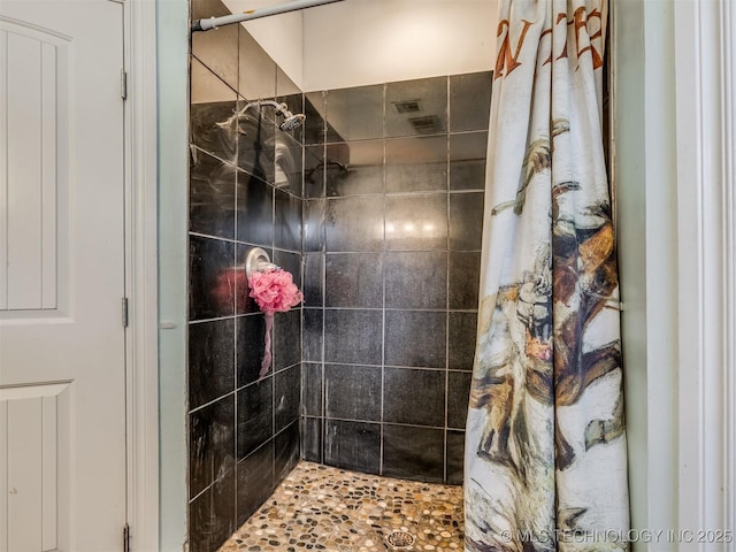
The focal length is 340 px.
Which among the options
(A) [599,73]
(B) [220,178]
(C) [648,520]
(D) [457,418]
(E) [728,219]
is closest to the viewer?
(E) [728,219]

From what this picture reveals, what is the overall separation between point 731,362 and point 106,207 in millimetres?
1434

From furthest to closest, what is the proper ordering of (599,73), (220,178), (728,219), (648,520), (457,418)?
1. (457,418)
2. (220,178)
3. (599,73)
4. (648,520)
5. (728,219)

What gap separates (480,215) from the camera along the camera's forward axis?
159 cm

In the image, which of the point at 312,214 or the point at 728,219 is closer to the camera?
the point at 728,219

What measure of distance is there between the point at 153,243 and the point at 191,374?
1.37 ft

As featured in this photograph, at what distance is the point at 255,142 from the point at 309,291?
758mm

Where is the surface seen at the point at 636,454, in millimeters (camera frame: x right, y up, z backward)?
(577, -384, -731)

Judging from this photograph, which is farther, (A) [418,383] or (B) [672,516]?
(A) [418,383]

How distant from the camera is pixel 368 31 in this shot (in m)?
1.74

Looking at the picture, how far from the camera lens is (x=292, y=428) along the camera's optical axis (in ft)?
5.61

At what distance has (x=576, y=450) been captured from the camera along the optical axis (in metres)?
0.78

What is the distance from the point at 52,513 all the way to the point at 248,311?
0.76 m

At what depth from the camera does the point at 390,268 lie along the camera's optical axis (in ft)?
5.53

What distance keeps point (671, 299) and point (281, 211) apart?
4.63ft

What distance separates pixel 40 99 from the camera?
2.90 ft

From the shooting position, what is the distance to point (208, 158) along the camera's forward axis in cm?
114

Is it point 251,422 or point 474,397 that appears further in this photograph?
point 251,422

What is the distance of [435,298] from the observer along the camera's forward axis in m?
1.64

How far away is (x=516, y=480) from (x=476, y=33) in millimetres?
1819

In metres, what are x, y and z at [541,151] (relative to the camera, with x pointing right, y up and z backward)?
(0.44, 0.31, -0.86)

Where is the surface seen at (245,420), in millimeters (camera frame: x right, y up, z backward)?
(-480, -566, -1335)

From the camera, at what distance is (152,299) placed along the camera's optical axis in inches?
39.5
